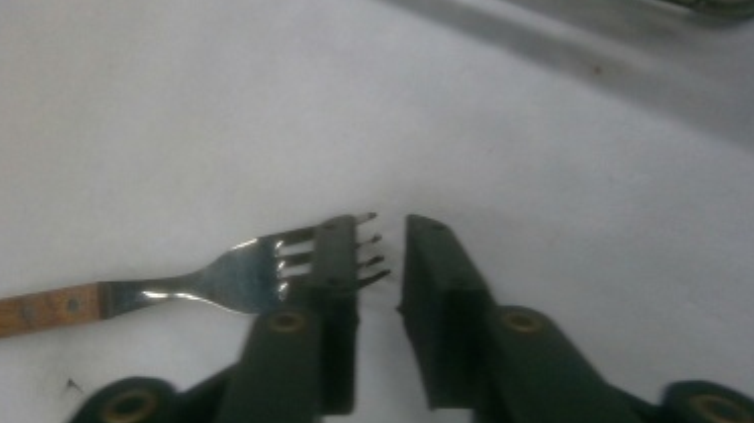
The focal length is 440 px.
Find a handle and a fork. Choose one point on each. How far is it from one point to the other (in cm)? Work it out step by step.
Handle: at (25, 314), depth ≈ 16.5 cm
Fork: at (245, 282), depth ≈ 13.8 cm
Difference in the image plane ≈ 9.1 cm
Depth difference = 16.5 - 13.8 = 2.7 cm
Total distance = sqrt(difference in the image plane^2 + depth difference^2) = sqrt(9.1^2 + 2.7^2) = 9.5 cm
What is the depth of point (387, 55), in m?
0.131
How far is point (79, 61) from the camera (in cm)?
18.5
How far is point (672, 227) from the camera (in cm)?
10.0
